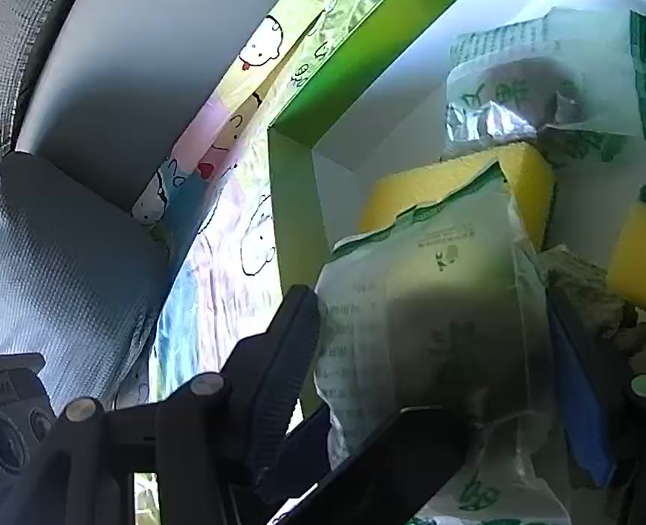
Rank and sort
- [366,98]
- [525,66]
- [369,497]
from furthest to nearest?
[366,98], [525,66], [369,497]

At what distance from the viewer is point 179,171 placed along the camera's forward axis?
63.3 centimetres

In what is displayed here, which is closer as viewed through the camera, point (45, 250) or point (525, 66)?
point (525, 66)

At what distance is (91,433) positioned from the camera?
0.249 feet

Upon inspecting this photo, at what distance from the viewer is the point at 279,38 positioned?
1.664ft

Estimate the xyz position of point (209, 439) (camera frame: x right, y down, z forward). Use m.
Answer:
(-0.022, 0.032, 0.078)

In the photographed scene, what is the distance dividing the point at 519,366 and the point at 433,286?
29 millimetres

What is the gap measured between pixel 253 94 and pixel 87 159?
1.015 ft

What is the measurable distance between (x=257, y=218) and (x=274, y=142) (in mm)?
171

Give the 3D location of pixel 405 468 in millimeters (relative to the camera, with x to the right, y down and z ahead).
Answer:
(14, 42, 85)

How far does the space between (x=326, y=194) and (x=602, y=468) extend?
0.219 m

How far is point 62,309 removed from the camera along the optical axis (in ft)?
1.798

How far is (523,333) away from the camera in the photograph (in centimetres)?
9.8

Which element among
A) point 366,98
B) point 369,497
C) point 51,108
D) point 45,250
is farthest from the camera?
point 51,108

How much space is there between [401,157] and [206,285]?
1.001ft

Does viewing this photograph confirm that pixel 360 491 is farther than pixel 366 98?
No

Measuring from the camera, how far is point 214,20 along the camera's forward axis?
52.2cm

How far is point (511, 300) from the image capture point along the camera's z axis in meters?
0.100

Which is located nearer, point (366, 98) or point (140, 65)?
point (366, 98)

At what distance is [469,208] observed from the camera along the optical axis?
0.372 ft

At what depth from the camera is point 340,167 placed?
289 millimetres

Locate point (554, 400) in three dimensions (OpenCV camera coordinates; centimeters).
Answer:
(5.2, 3.5, 9.5)

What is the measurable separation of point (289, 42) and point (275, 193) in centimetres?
35.5
